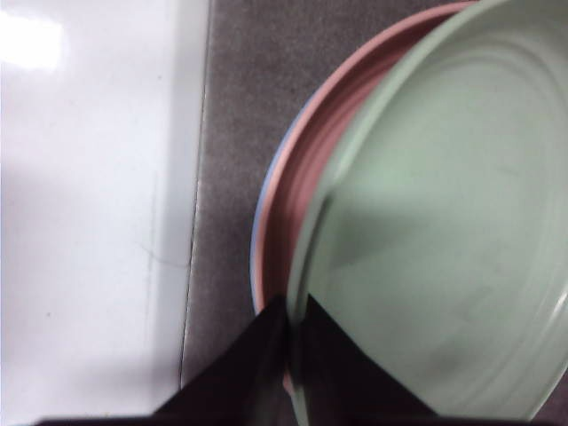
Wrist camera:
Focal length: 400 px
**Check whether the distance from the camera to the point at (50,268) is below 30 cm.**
yes

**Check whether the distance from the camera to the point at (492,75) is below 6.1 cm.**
no

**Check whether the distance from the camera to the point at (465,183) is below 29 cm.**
yes

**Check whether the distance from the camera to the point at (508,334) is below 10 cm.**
no

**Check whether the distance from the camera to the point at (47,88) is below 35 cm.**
yes

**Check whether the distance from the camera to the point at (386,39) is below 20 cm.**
yes

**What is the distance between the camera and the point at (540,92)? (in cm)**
It's roughly 15.3 cm from the lens.

